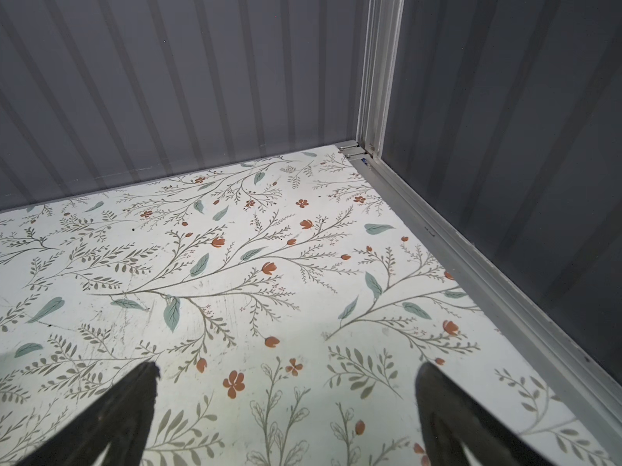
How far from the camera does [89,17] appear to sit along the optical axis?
0.293m

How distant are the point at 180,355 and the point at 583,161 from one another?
349mm

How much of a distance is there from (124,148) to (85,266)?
8.22 inches

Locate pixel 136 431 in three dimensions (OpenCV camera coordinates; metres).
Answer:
(-0.054, 0.058, 0.078)

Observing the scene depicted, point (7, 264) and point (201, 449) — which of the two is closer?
point (201, 449)

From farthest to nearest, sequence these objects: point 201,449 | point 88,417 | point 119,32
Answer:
point 119,32 > point 201,449 > point 88,417

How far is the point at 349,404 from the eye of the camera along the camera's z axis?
7.29 inches

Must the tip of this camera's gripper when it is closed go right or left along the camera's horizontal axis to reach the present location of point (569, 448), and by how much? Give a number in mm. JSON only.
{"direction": "right", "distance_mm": 160}

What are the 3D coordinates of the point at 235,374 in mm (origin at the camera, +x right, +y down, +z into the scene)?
(-58, 101, 198)

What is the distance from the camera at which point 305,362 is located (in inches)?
8.07

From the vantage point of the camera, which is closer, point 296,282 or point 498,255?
point 296,282

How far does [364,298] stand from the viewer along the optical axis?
0.801 feet

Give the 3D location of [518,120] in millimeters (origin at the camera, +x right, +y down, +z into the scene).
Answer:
(190, -98, 261)

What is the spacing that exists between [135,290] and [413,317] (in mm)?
264

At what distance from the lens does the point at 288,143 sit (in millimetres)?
481

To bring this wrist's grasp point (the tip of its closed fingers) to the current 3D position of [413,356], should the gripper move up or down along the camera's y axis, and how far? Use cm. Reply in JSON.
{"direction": "down", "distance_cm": 3.9}

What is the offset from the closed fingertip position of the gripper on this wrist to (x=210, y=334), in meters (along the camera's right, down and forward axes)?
(-0.077, 0.033, 0.125)

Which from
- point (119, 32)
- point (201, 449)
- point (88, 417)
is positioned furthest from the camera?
point (119, 32)

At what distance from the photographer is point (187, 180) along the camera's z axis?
1.295 ft

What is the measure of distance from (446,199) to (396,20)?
249 millimetres

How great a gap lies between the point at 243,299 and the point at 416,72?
1.188 ft

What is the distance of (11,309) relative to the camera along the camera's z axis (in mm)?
236

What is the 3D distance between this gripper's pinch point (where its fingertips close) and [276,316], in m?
0.140

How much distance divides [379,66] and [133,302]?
0.460 metres

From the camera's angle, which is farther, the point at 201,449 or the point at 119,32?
the point at 119,32

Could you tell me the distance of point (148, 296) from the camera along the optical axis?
0.806 ft

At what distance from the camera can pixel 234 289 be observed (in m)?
0.252
